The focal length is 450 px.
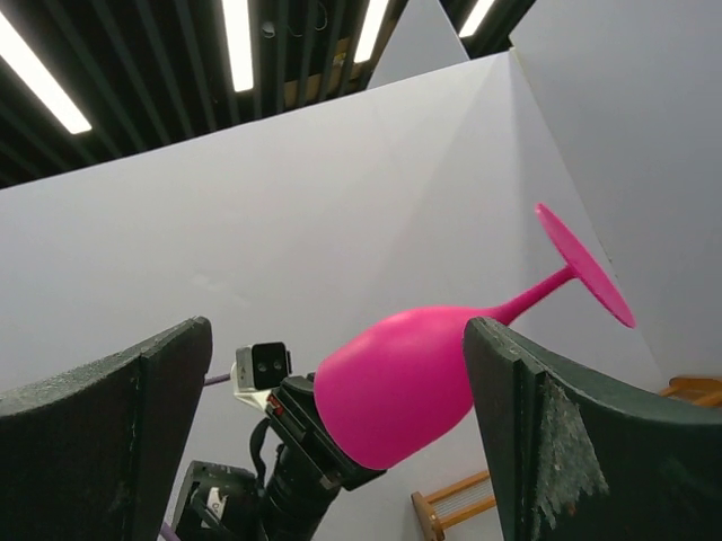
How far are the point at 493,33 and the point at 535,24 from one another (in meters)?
2.581

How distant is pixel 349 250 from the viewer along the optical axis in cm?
71.0

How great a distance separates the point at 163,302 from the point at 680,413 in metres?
0.681

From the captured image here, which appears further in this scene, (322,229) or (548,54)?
(548,54)

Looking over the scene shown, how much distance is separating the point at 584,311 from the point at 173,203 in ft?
2.285

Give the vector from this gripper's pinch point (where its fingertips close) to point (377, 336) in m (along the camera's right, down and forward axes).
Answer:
(0.017, 0.019, 0.108)

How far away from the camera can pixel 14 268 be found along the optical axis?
2.055ft

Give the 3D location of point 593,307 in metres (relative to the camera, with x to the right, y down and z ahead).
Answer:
(0.398, 0.055, 0.757)

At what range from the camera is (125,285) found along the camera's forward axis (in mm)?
648

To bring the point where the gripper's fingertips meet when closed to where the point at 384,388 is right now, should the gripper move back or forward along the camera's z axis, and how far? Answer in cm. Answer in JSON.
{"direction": "forward", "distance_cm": 9.6}

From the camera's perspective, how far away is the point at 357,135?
0.750 meters

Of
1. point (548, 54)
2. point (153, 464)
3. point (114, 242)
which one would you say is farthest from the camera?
point (548, 54)

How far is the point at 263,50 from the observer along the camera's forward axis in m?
2.354

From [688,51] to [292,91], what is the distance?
2.622 meters

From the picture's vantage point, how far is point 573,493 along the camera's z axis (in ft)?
0.258

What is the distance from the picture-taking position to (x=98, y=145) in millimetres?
2671

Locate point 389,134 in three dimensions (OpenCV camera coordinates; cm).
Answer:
(4.8, -24.0, 75.9)

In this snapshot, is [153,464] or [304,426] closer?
[153,464]

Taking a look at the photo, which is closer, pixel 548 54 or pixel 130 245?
pixel 130 245

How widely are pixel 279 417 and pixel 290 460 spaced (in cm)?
3.3

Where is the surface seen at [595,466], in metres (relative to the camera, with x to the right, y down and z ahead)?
(0.038, 0.031, 0.071)

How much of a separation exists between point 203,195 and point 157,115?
2303 mm

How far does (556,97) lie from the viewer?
773 millimetres

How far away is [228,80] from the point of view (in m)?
2.434

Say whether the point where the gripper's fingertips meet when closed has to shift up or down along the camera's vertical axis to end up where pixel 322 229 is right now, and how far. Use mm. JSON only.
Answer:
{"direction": "up", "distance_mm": 89}

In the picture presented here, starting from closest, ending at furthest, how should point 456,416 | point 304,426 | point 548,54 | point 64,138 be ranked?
point 456,416 → point 304,426 → point 548,54 → point 64,138

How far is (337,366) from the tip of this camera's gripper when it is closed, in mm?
124
